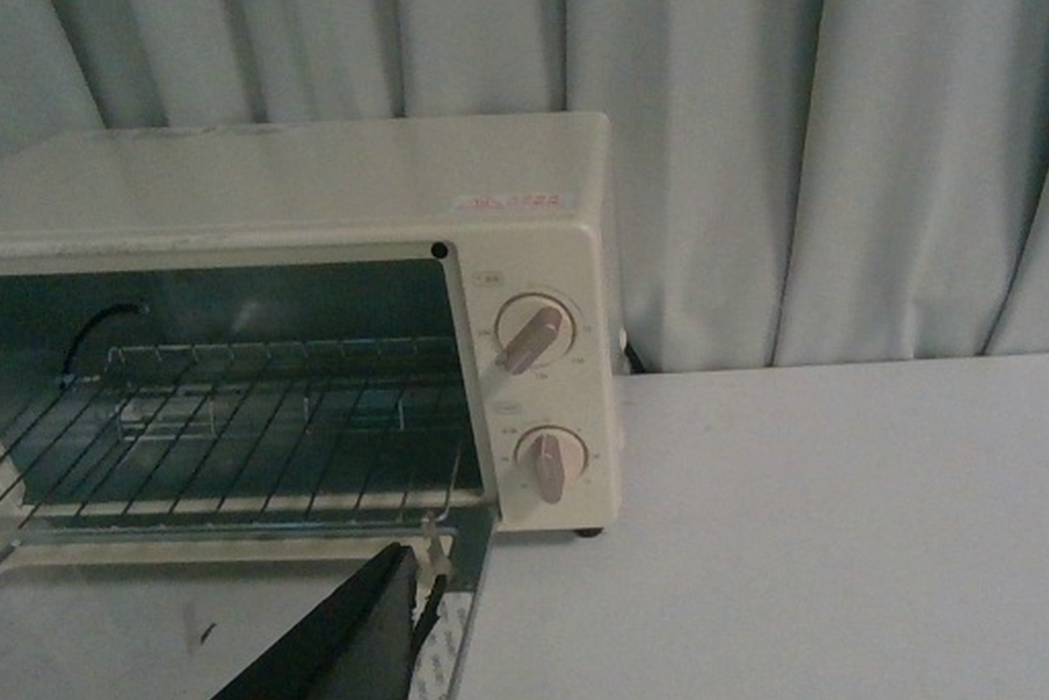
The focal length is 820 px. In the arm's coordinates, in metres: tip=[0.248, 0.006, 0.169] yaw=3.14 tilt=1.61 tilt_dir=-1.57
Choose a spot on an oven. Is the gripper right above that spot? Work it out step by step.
Oven: at (296, 235)
Spot straight below the gripper: below the picture
Offset right in the picture ≈ -0.165 m
Offset up in the picture ≈ 0.269 m
Picture right, in the arm's axes = (cos(yaw), sin(yaw)) = (cos(3.14), sin(3.14)) = (-1.000, 0.002)
Picture up, in the arm's axes = (-sin(yaw), cos(yaw)) = (-0.002, -1.000)
Move = offset right * picture right + offset up * picture up = -0.165 * (-1.000, 0.002) + 0.269 * (-0.002, -1.000) = (0.164, -0.269) m
Target = tip + move = (0.248, 0.006) + (0.164, -0.269) = (0.412, -0.263) m
Distance to move = sqrt(0.164^2 + (-0.269)^2) = 0.315 m
Lined up (within 0.02 m)? 0.315 >= 0.02, so no
